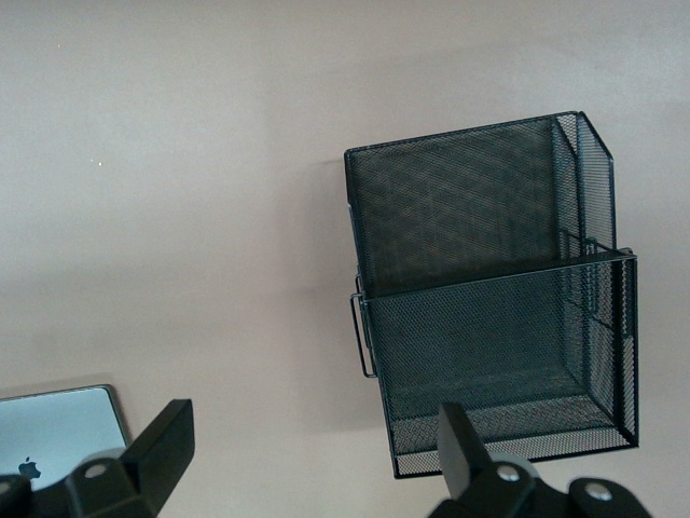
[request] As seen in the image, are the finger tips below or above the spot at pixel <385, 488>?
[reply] above
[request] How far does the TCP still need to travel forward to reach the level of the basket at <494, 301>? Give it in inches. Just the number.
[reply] 14.5
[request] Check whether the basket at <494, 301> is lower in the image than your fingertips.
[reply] no
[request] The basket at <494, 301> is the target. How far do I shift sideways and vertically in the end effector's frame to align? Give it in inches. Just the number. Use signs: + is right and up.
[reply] (8.0, -1.4)
